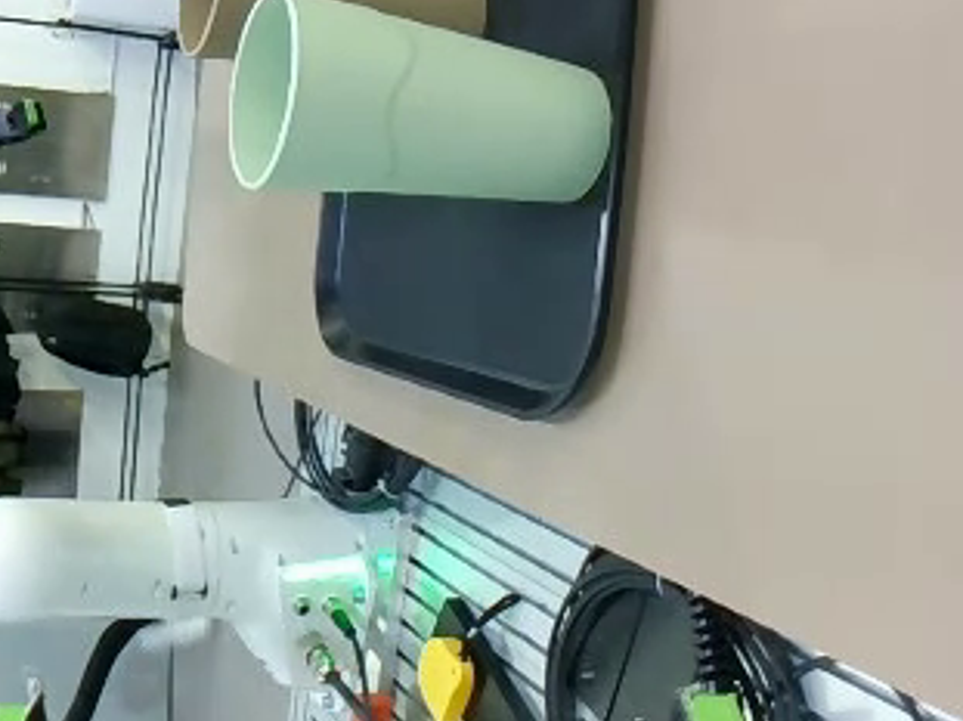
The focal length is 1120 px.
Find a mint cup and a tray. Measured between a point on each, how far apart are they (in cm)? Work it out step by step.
Mint cup: at (351, 100), depth ~ 43.4 cm
Tray: at (475, 301), depth ~ 61.0 cm
Offset in the image plane ~ 9.5 cm
Depth offset = 61.0 - 43.4 = 17.6 cm
Straight-line distance = sqrt(offset in the image plane**2 + depth offset**2) = sqrt(9.5**2 + 17.6**2) = 20.0 cm
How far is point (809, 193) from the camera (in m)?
0.381
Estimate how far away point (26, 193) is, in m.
4.241
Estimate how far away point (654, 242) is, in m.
0.467
